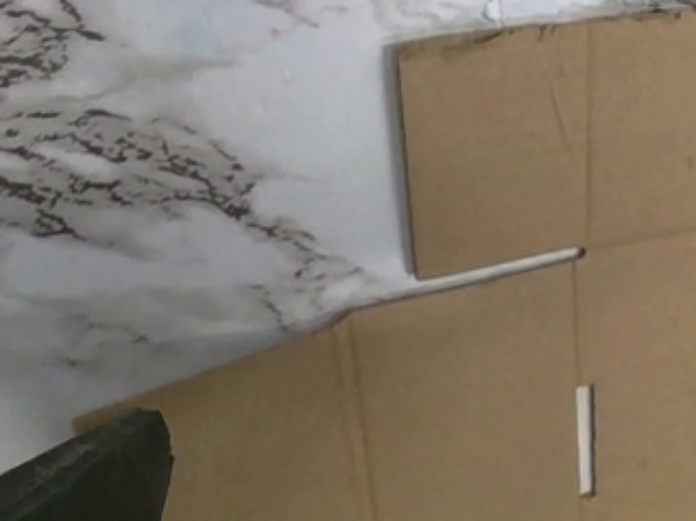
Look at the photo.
Question: the depth at the surface at [594, 114]? Report lengths in cm. Answer in JSON.
Answer: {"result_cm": 18.9}

Question: Please tell me the depth of the surface at [653, 284] as seen from the camera. Report lengths in cm. Answer in JSON.
Answer: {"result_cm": 20.5}

Question: Checking: how far is the surface at [282, 354] from my camera right now? Report lengths in cm. Answer in JSON.
Answer: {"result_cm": 18.4}

